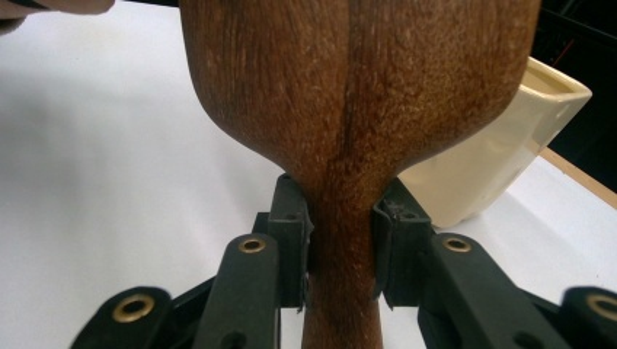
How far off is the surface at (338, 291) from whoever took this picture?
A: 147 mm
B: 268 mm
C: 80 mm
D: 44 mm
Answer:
C
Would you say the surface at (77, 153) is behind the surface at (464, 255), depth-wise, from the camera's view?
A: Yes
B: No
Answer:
A
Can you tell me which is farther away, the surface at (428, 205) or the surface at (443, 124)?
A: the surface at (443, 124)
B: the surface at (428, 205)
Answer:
B
